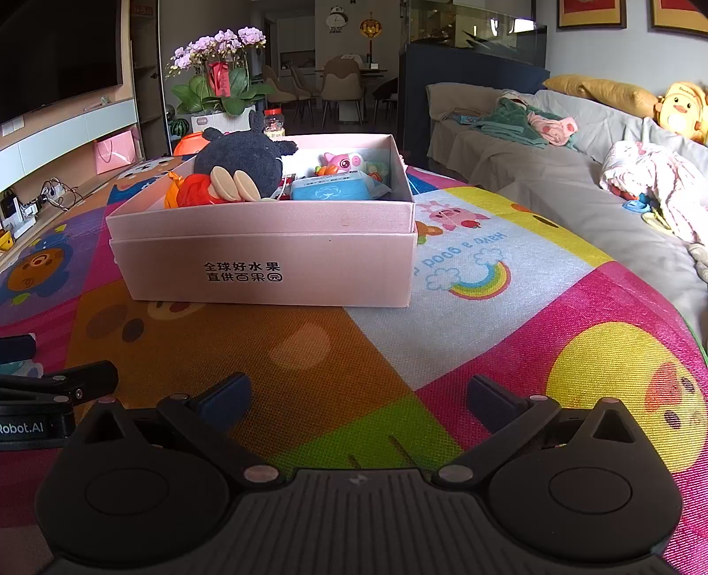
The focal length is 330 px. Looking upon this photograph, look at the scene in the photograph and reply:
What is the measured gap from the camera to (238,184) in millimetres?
174

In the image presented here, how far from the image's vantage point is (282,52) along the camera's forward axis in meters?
4.04

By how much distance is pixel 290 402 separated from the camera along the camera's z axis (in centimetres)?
14.7

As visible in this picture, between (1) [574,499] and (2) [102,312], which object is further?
(2) [102,312]

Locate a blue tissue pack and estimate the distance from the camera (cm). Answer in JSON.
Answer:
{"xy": [336, 190], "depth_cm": 22.9}

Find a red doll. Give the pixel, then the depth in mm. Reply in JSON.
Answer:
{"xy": [199, 190], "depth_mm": 171}

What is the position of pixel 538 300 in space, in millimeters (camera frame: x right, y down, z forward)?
(120, 0, 197)

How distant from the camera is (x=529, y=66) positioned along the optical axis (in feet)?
4.82

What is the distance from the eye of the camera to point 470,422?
13.6 centimetres

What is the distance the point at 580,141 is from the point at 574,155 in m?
0.31

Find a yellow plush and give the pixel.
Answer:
[679,111]

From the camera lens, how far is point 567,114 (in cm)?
120.8

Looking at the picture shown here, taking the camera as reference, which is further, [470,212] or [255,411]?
[470,212]

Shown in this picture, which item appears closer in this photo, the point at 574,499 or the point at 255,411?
the point at 574,499

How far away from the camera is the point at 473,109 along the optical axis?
1.50 meters

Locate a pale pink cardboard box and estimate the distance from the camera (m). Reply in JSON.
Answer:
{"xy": [266, 274], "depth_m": 0.184}

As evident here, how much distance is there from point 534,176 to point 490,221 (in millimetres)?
661

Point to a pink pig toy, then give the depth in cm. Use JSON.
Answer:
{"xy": [343, 162], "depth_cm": 30.0}

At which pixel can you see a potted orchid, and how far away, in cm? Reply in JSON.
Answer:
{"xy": [219, 84], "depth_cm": 91.4}

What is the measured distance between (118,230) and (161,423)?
6.29 inches

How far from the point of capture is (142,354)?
16.5 centimetres

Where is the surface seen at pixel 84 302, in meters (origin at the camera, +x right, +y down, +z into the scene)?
(-0.225, 0.003, 0.201)
